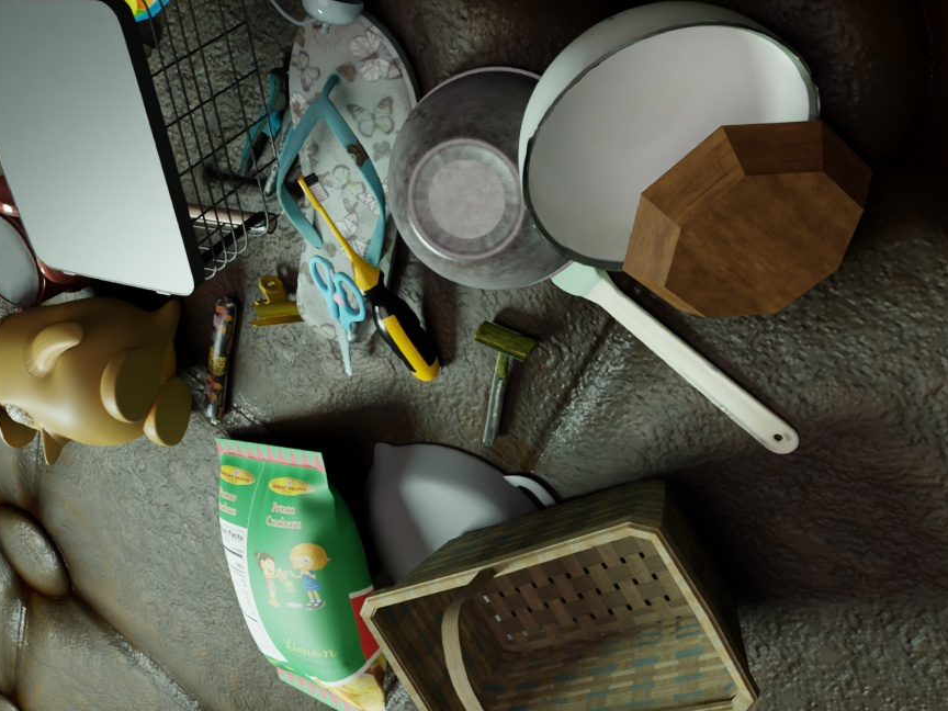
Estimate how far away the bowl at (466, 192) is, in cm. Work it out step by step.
Opposite edges: (485, 66), (485, 290)
Physical span across the line of sight ≈ 13.9 cm
Apparent span = 290 - 66 = 224 px
Focal length ≈ 1010 px
Distance from the camera = focal length · physical span / apparent span = 1010 · 13.9 / 224 = 62.7 cm
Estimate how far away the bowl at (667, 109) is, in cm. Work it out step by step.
Opposite edges: (536, 228), (781, 42)
Physical span across the line of sight ≈ 16.6 cm
Apparent span = √((781 - 536)² + (228 - 42)²) = 308 px
Distance from the camera = focal length · physical span / apparent span = 1010 · 16.6 / 308 = 54.4 cm
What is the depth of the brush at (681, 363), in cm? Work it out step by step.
Opposite edges: (564, 267), (798, 446)
Physical span across the line of sight ≈ 19.0 cm
Apparent span = √((798 - 564)² + (446 - 267)²) = 295 px
Distance from the camera = focal length · physical span / apparent span = 1010 · 19.0 / 295 = 65.1 cm
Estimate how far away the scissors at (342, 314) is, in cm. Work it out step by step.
Opposite edges: (309, 258), (352, 375)
Physical span across the line of sight ≈ 9.5 cm
Apparent span = √((352 - 309)² + (375 - 258)²) = 125 px
Distance from the camera = focal length · physical span / apparent span = 1010 · 9.5 / 125 = 76.8 cm
